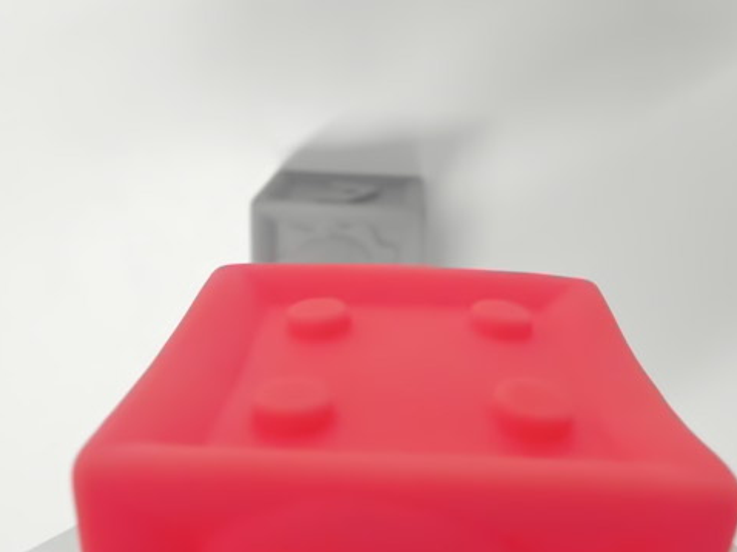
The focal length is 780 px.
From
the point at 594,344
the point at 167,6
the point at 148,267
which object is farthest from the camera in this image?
the point at 148,267

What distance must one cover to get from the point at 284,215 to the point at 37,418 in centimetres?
15.9

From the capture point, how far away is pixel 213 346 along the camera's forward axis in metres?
0.084

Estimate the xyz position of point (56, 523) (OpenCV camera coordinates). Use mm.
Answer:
(-133, 106, 345)

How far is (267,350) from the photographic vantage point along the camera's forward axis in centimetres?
8.5

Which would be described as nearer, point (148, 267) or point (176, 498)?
point (176, 498)

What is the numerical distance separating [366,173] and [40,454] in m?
0.181

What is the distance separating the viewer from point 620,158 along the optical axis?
28.3 centimetres

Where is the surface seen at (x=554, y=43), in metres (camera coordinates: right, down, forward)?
(0.065, -0.082, 0.272)

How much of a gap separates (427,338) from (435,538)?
26 millimetres

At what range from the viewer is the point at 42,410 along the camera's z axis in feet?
1.080

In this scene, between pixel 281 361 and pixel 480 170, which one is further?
pixel 480 170

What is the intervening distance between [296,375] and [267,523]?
0.054 ft

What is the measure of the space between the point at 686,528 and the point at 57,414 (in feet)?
1.003

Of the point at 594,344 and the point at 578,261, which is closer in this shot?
the point at 594,344

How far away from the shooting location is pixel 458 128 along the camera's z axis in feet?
0.929

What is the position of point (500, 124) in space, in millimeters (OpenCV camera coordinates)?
(48, -55, 282)

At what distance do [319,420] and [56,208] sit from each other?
0.854ft

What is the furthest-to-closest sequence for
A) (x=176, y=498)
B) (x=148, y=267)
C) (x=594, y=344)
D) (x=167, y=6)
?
(x=148, y=267) → (x=167, y=6) → (x=594, y=344) → (x=176, y=498)

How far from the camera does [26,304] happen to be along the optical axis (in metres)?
0.315

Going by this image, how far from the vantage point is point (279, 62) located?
11.03 inches

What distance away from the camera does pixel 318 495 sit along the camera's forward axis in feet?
0.217

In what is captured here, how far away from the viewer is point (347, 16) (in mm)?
274
